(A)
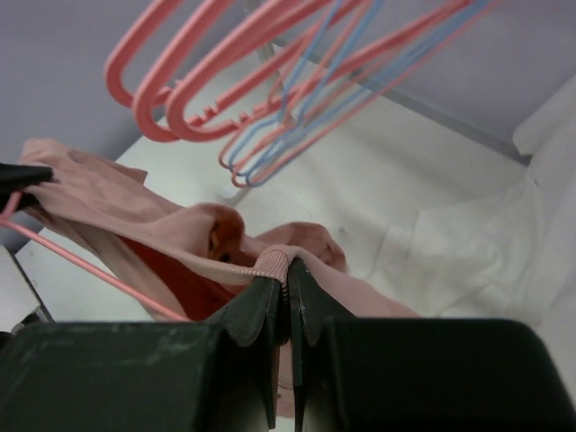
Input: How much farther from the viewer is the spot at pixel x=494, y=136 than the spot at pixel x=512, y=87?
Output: Roughly 8.3cm farther from the camera.
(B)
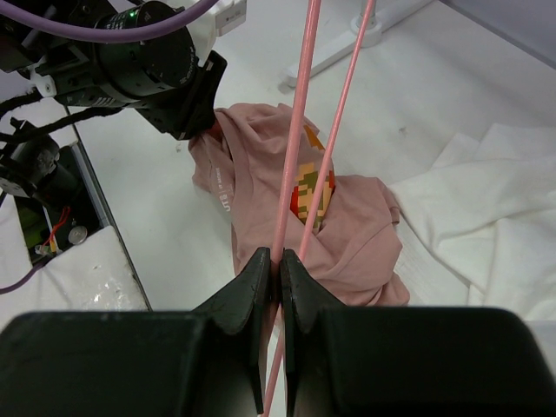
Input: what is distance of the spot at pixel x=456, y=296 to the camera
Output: It's about 39.9cm away.
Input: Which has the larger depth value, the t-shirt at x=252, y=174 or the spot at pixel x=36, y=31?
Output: It's the t-shirt at x=252, y=174.
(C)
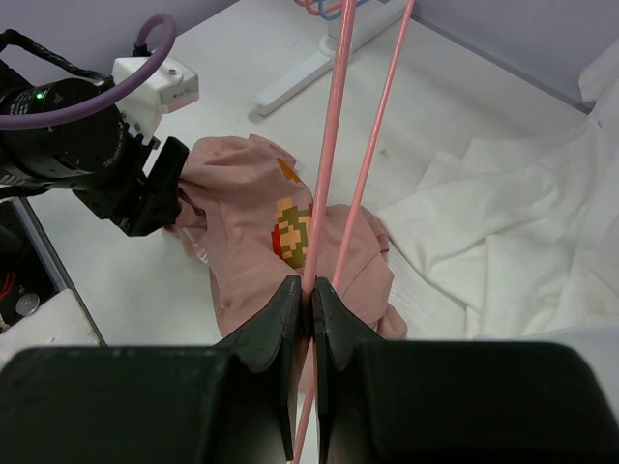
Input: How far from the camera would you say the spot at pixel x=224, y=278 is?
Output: The depth is 42.7cm.
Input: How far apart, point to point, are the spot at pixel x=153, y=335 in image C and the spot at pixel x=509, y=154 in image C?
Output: About 51.8cm.
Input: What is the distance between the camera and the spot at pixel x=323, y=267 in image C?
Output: Estimated at 42.8cm.
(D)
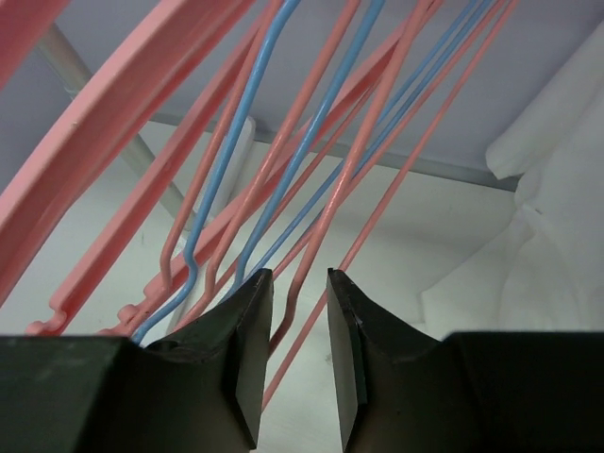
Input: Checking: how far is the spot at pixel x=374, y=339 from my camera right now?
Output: That's 7.8cm.
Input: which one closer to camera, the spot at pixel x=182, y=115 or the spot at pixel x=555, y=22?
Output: The spot at pixel x=555, y=22 sits closer.
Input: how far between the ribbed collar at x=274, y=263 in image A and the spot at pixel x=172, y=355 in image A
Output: I get 9.3cm.
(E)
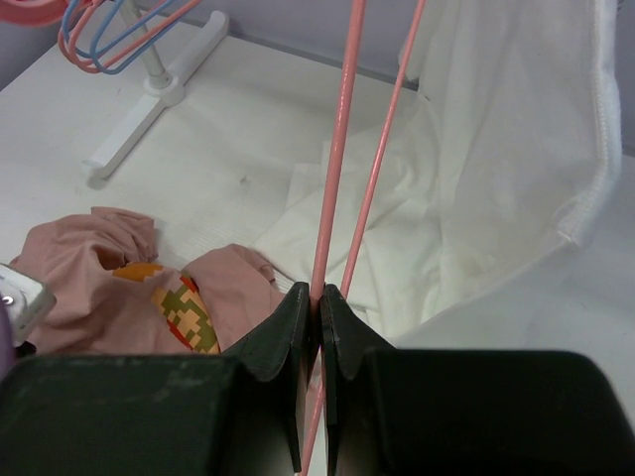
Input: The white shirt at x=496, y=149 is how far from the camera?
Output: It's roughly 29.8cm from the lens.
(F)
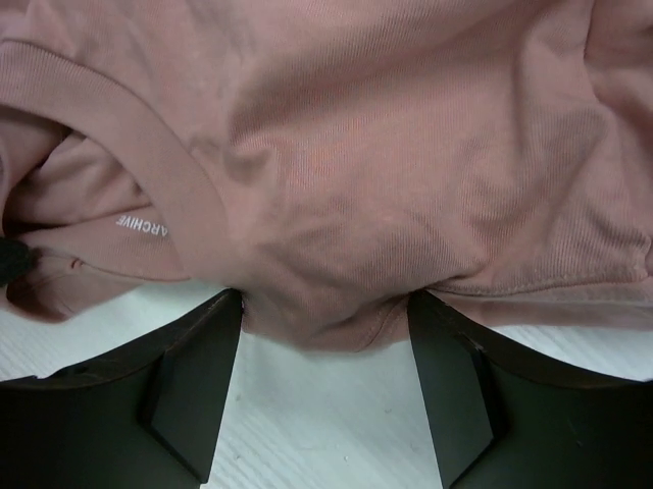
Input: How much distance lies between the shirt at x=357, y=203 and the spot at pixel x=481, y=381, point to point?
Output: It comes to 6.2cm.
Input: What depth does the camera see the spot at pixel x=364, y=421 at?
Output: I'd estimate 15.7cm.
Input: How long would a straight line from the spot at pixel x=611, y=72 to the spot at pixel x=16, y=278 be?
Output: Somewhere around 22.5cm.
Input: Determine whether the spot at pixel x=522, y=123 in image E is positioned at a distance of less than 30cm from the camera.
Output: Yes
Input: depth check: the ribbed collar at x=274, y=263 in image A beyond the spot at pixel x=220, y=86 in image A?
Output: No
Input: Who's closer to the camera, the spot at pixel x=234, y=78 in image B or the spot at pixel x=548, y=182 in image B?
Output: The spot at pixel x=548, y=182 in image B.
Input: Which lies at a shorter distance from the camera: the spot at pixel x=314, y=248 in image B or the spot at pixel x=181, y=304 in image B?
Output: the spot at pixel x=314, y=248 in image B
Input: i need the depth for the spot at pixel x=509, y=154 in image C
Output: Its depth is about 51.6cm.
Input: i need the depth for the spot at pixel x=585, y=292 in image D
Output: It's about 36.4cm away.
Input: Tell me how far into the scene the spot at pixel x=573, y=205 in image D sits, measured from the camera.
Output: I'd say 36.0cm.
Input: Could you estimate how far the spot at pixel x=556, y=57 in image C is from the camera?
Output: 55.8cm from the camera.
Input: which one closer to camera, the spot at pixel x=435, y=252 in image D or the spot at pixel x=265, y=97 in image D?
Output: the spot at pixel x=435, y=252 in image D
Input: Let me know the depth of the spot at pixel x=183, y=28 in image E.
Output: 70.7cm or so.
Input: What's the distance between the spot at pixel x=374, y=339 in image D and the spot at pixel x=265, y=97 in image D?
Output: My estimate is 47.2cm.
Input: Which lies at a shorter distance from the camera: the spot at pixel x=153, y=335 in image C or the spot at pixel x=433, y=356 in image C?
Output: Looks like the spot at pixel x=433, y=356 in image C.
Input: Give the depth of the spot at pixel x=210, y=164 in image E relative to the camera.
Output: Around 55.5cm.
